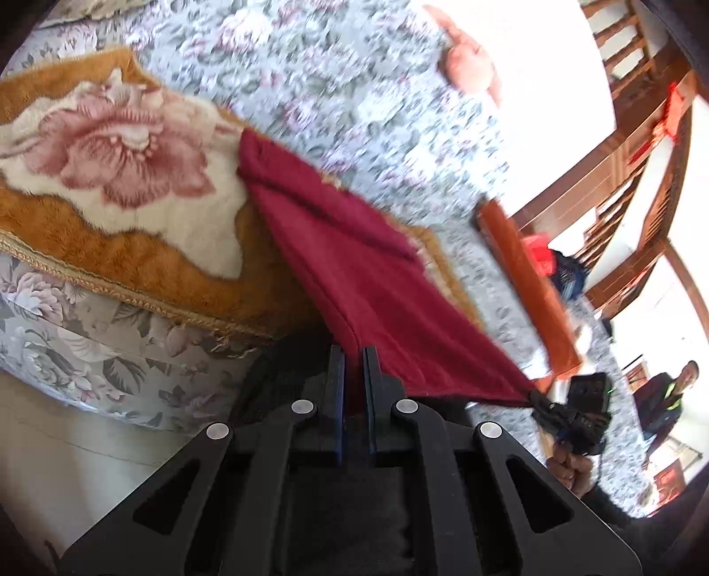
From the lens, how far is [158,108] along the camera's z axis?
0.939 feet

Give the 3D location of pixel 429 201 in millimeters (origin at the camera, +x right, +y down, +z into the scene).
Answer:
(241, -275, 792)

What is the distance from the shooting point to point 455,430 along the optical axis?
74 mm

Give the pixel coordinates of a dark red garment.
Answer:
(354, 266)

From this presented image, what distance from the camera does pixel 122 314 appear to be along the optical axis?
0.551 ft

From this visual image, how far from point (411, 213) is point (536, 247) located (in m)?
0.698

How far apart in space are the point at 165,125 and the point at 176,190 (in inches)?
6.37

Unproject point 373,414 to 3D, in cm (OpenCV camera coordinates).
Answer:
(0.7, 4.1, 8.4)

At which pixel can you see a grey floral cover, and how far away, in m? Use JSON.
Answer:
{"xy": [345, 88], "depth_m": 0.529}

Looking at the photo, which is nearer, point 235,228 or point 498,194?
point 235,228

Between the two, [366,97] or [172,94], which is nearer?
[172,94]

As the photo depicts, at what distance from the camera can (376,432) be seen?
0.075m

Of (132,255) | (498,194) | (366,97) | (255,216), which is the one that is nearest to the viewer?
(132,255)

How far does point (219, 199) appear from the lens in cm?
28.0

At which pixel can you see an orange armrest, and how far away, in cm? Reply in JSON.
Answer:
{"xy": [527, 283], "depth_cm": 67.6}

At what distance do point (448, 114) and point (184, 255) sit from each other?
31.31 inches

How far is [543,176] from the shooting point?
116.3 cm

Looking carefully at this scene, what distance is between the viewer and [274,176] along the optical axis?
1.136ft

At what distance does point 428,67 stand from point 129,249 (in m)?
0.792

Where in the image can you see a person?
(664,390)

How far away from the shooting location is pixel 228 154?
1.163 feet
